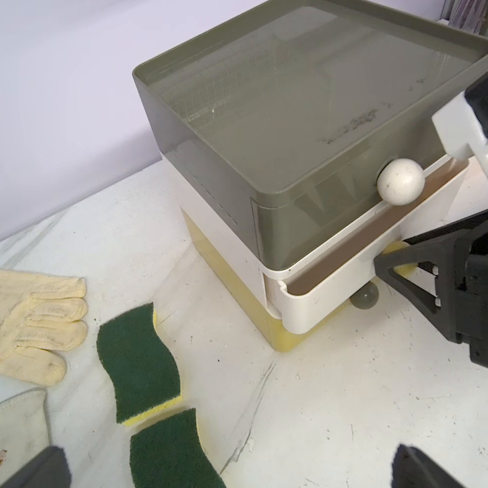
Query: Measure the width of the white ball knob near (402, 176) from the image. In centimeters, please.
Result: I'd estimate 2.9 cm.
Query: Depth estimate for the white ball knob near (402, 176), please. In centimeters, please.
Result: 21.4 cm.
